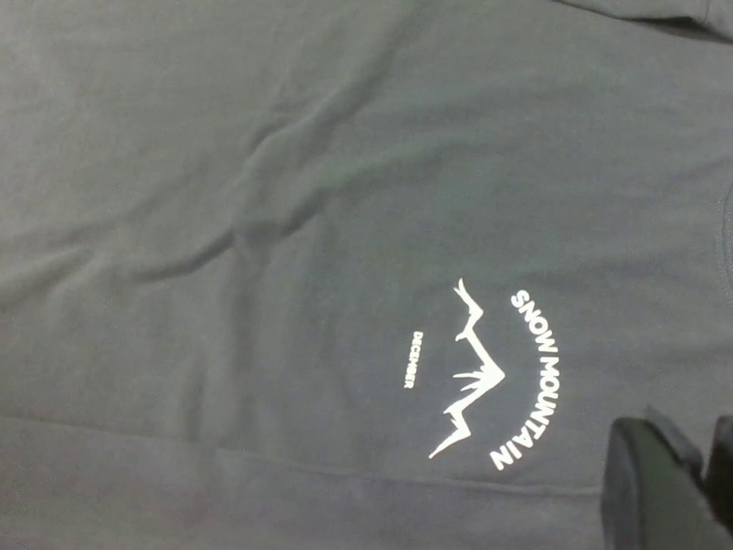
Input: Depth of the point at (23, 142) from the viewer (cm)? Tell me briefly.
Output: Depth: 39.9 centimeters.
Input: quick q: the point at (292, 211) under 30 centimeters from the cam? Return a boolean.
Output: false
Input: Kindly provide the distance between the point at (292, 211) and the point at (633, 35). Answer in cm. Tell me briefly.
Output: About 22.6 centimeters.
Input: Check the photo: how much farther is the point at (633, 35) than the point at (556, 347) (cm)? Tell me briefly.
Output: 6.2 centimeters.
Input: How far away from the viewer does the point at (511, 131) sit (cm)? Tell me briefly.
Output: 38.4 centimeters, roughly.
